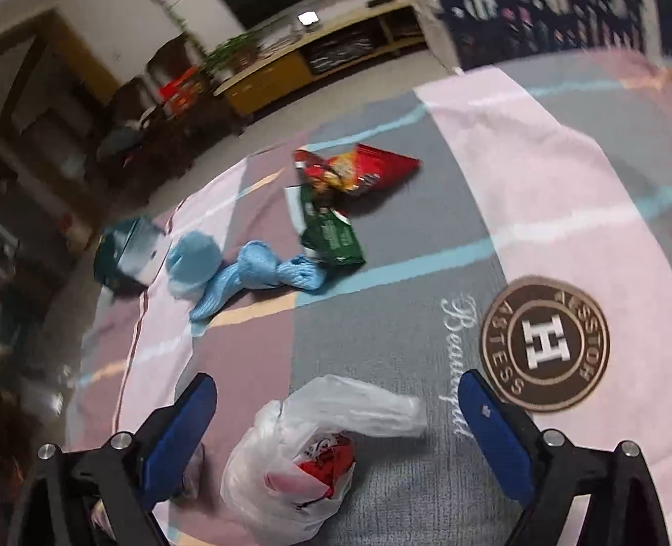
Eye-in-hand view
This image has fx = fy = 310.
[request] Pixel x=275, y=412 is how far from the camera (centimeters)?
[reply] Somewhere near 13.3 cm.
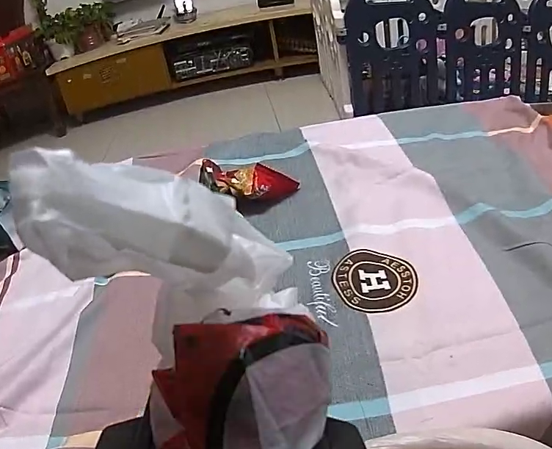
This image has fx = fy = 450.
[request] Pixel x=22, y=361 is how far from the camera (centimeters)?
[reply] Somewhere near 38.2 cm.
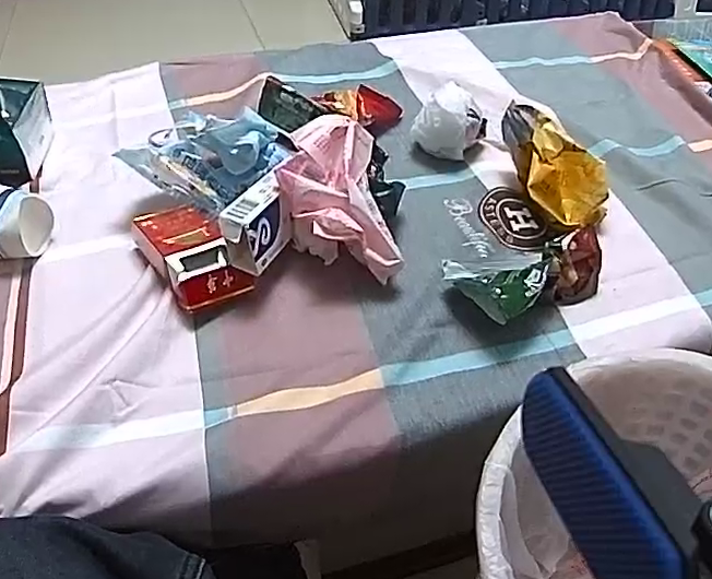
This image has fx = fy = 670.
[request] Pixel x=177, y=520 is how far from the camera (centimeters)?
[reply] Somewhere near 40.7 cm.
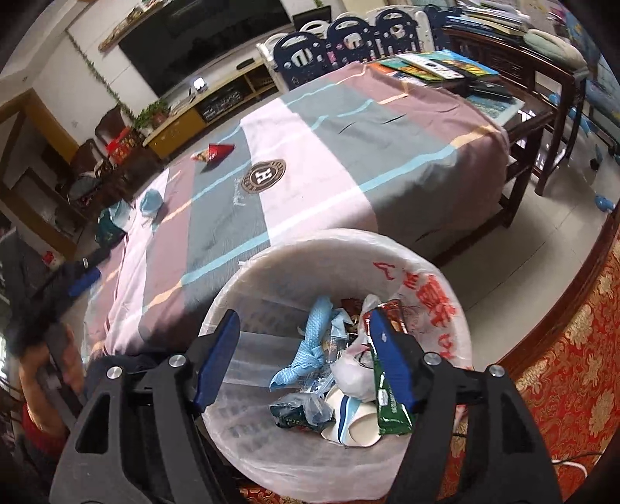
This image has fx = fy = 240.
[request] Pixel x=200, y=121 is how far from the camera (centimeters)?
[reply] Somewhere near 194.4 cm.
